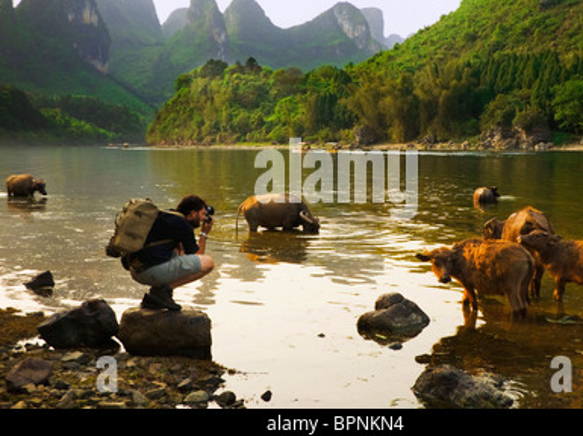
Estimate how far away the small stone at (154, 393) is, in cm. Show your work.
Opposite edges: (145, 396), (167, 392)
Real size ~ 24.5 cm
Size in the image = sqrt((167 - 145)**2 + (396 - 392)**2) = 22 px
Focal length ~ 590 px
Depth = focal length * real size / size in the image = 590 * 24.5 / 22 = 657.0 cm
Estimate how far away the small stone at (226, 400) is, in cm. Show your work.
Opposite edges: (214, 399), (236, 399)
Real size ~ 24.6 cm
Size in the image = 236 - 214 = 22 px
Depth = focal length * real size / size in the image = 590 * 24.6 / 22 = 659.7 cm
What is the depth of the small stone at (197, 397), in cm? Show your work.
Opposite edges: (183, 400), (209, 400)
Real size ~ 28.6 cm
Size in the image = 209 - 183 = 26 px
Depth = focal length * real size / size in the image = 590 * 28.6 / 26 = 649.0 cm
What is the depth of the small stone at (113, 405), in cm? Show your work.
Opposite edges: (97, 405), (126, 405)
Real size ~ 31.0 cm
Size in the image = 126 - 97 = 29 px
Depth = focal length * real size / size in the image = 590 * 31.0 / 29 = 630.7 cm
